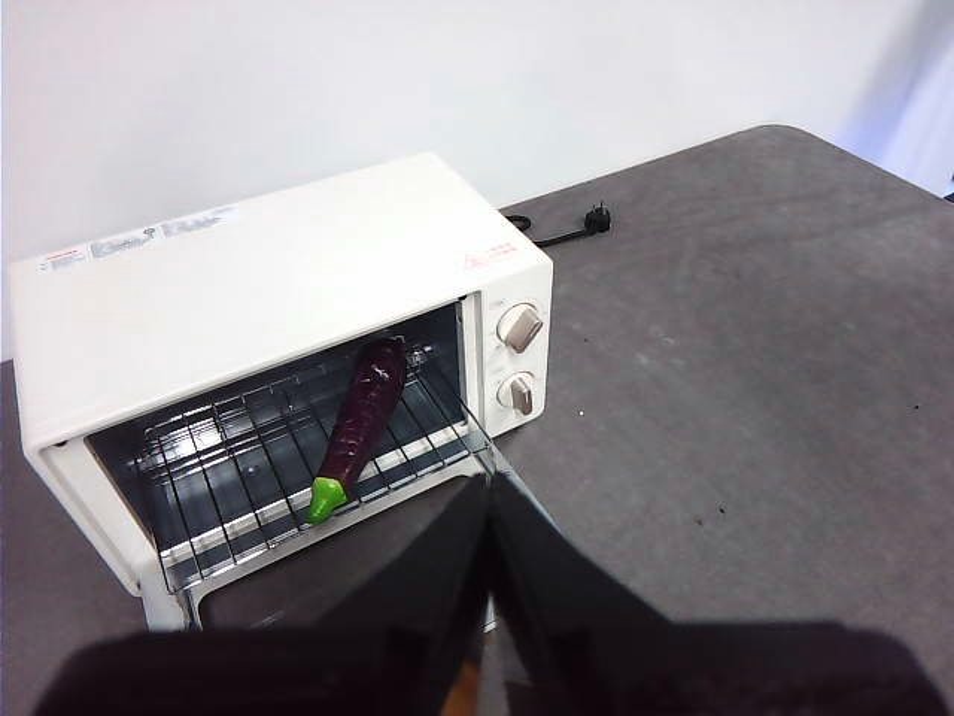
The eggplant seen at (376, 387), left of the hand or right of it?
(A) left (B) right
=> A
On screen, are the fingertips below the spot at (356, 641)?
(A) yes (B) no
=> B
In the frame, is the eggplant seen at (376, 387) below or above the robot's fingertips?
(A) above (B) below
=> A
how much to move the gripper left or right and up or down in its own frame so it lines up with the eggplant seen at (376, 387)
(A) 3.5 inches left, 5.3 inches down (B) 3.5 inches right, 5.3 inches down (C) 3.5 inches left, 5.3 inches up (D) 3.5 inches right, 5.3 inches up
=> A
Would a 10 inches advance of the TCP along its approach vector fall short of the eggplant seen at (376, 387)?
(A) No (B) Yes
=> B
